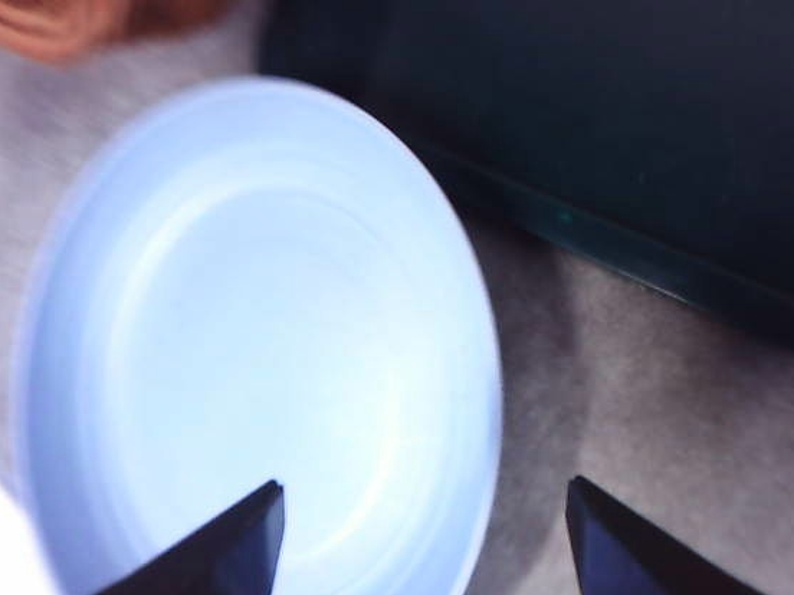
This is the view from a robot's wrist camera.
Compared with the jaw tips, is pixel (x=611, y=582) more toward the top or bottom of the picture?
bottom

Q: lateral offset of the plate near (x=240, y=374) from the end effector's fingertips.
left: 6.4cm

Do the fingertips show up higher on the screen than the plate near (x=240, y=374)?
no

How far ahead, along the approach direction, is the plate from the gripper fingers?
10.4cm

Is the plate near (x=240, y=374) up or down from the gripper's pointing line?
down

